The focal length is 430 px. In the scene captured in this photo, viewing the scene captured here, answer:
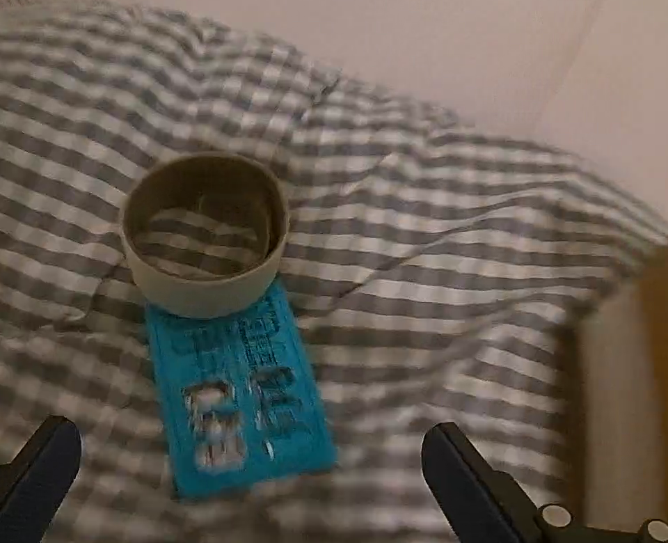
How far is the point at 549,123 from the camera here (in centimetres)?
31.0

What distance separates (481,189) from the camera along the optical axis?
25.5 cm

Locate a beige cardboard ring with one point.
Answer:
[204, 243]

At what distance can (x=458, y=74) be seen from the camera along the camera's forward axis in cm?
29.6

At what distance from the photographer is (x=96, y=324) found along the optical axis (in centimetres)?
17.3

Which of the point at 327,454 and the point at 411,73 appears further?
the point at 411,73

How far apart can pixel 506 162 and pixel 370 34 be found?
0.133 m

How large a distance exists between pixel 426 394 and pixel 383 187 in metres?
0.117

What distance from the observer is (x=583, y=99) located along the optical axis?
0.286m

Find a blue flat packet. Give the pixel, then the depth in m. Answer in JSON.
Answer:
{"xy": [246, 399], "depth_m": 0.172}

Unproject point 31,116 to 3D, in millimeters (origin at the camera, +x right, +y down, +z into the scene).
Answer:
(-156, -88, 177)

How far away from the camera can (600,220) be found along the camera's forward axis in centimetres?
25.1

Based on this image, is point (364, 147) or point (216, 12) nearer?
point (364, 147)

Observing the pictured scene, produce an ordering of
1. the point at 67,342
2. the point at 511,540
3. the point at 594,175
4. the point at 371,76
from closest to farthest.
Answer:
the point at 511,540, the point at 67,342, the point at 594,175, the point at 371,76

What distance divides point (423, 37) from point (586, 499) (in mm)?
302

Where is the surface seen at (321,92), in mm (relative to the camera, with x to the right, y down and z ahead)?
(-4, -112, 253)

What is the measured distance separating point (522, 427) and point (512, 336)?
0.047 metres

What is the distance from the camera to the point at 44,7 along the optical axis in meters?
0.209

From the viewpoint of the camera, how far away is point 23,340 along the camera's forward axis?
0.488 feet
